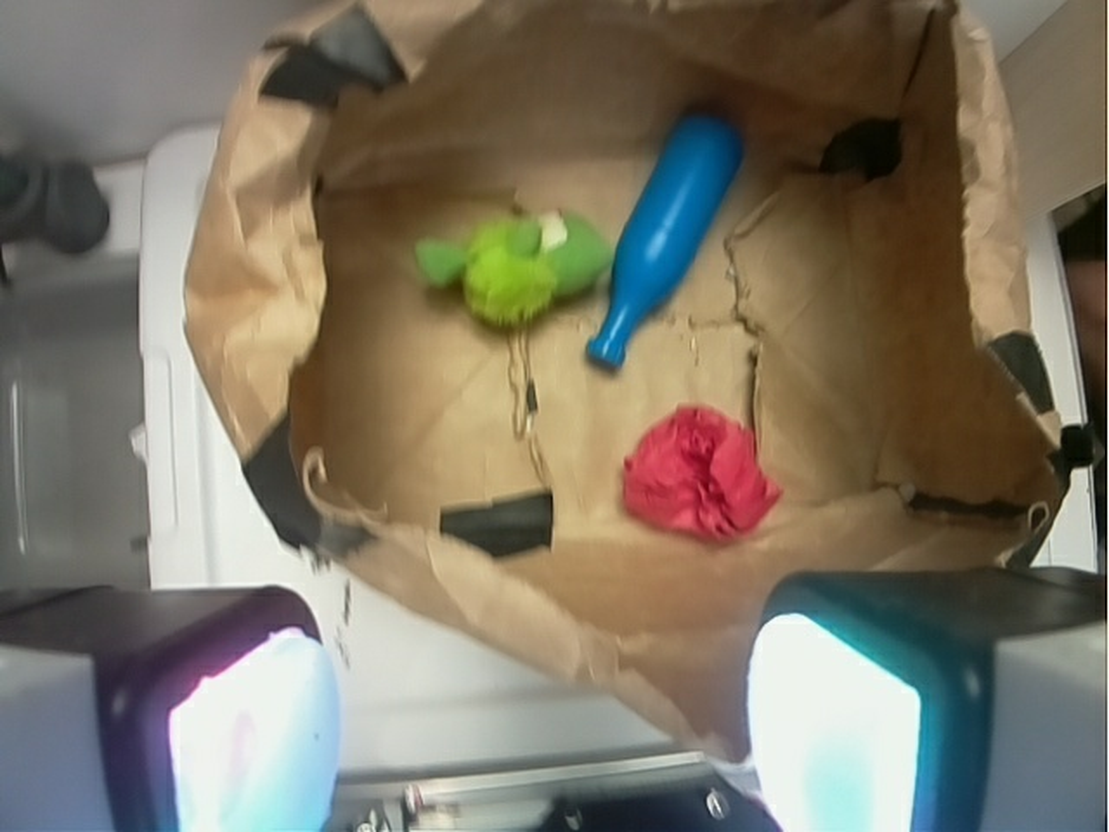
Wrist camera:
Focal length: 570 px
Edge to edge, the blue bottle at (699, 163) spans 3.3cm.
The camera is separated from the green plush toy at (522, 264) by 22.2cm.
Tip to tip, the blue bottle at (699, 163) measures about 11.7cm.
